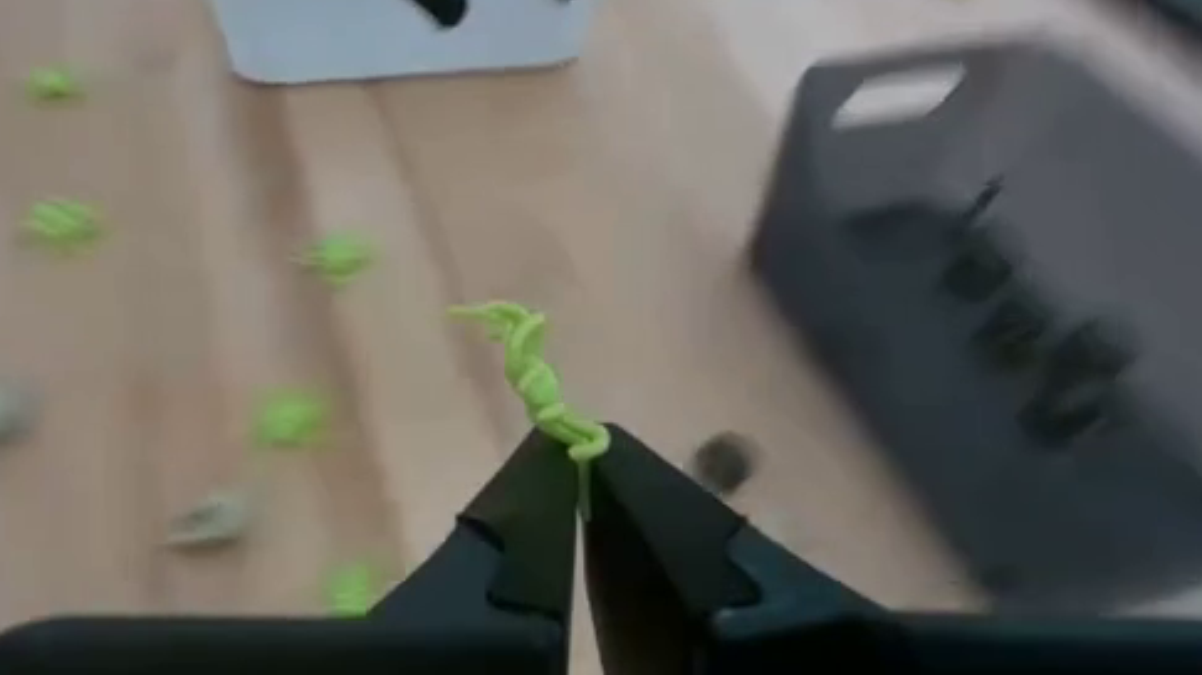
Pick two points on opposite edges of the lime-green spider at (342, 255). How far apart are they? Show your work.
Real size ≈ 2.4 cm
Opposite edges: (318, 274), (364, 238)
Size in pixels = √((364 − 318)² + (274 − 238)²) = 58 px
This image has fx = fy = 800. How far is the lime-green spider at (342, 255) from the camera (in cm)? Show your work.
Depth = focal length × real size / size in pixels = 800 × 2.4 / 58 = 33.1 cm
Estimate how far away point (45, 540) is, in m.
0.238
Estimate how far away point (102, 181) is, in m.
0.329
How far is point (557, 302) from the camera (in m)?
0.316
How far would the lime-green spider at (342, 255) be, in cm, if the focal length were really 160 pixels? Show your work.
Depth = focal length × real size / size in pixels = 160 × 2.4 / 58 = 6.6 cm
